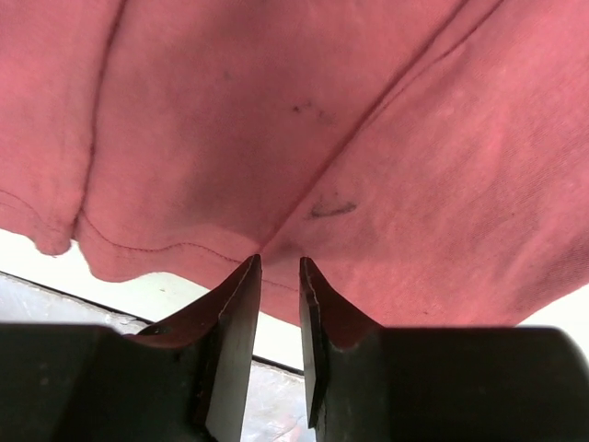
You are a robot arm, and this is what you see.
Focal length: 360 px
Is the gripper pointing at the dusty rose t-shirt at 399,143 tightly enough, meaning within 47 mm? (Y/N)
N.
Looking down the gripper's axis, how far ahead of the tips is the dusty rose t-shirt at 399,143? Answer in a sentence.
The dusty rose t-shirt at 399,143 lies ahead of the gripper tips, along the gripper axis, by 0.6 in.
